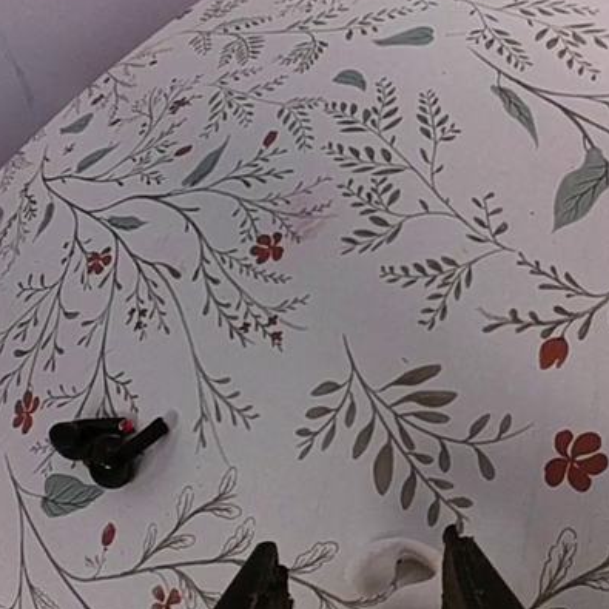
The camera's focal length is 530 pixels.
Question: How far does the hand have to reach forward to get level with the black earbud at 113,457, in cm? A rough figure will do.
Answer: 5 centimetres in the pointing direction.

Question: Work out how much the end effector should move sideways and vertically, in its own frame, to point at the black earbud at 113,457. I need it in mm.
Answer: Go 79 millimetres left and 25 millimetres down.

